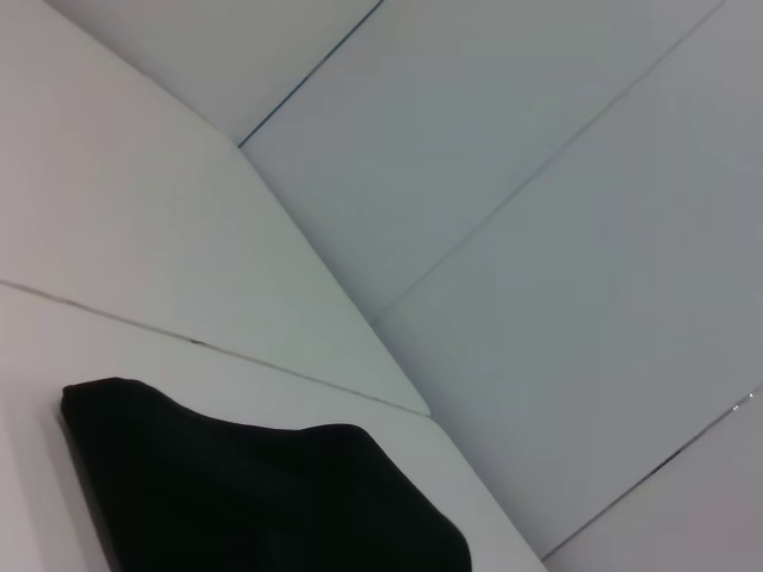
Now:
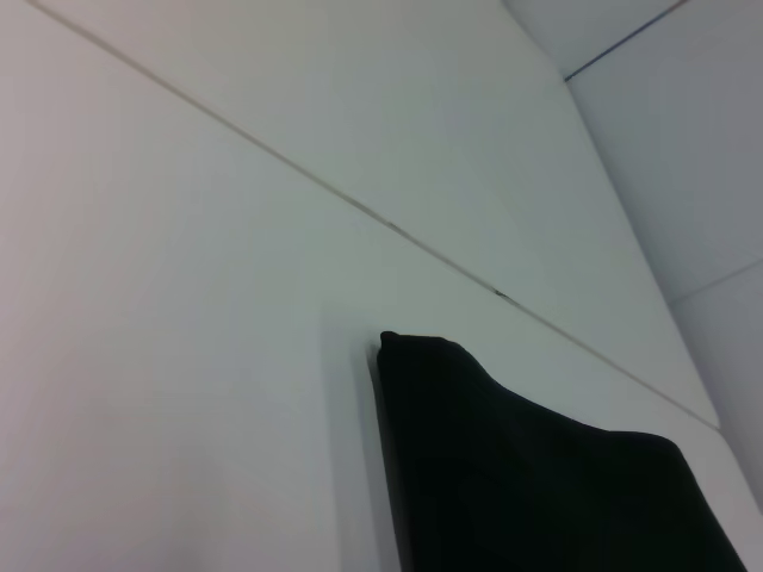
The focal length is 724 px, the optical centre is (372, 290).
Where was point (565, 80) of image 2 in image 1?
[238, 146]
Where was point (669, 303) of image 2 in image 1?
[370, 321]
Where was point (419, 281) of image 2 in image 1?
[105, 345]
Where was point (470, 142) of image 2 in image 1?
[144, 215]
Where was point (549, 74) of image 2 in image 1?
[221, 144]
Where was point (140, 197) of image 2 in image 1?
out of view
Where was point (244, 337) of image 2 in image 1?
out of view
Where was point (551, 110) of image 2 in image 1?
[228, 175]
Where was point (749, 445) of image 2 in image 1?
[456, 422]
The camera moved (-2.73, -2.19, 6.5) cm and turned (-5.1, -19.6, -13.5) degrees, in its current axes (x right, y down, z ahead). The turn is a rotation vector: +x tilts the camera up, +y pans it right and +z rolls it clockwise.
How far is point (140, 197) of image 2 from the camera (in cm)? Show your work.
Same point in image 1: out of view, so can't triangulate
Estimated depth ~ 24.2 cm
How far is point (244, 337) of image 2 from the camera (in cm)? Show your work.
Same point in image 1: out of view, so can't triangulate
Estimated depth ~ 24.9 cm
